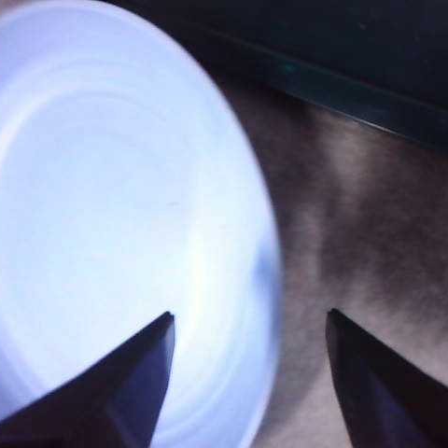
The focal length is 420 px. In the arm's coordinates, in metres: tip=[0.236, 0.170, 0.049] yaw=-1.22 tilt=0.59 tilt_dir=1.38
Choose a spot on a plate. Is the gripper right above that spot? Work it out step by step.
Plate: pixel (106, 201)
Spot straight below the gripper: (277, 309)
Offset right in the picture ≈ -0.082 m
Offset up in the picture ≈ 0.033 m
Picture right, in the arm's axes = (cos(yaw), sin(yaw)) = (cos(-1.22), sin(-1.22)) = (0.344, -0.939)
Picture up, in the arm's axes = (-sin(yaw), cos(yaw)) = (0.939, 0.344)
Move = offset right × picture right + offset up × picture up = -0.082 × (0.344, -0.939) + 0.033 × (0.939, 0.344) = (0.003, 0.088) m
Target = tip + move = (0.236, 0.170) + (0.003, 0.088) = (0.239, 0.258) m
Distance to move = √(0.003² + 0.088²) = 0.088 m
Lined up (within 0.02 m)? 0.088 ≥ 0.02, so no
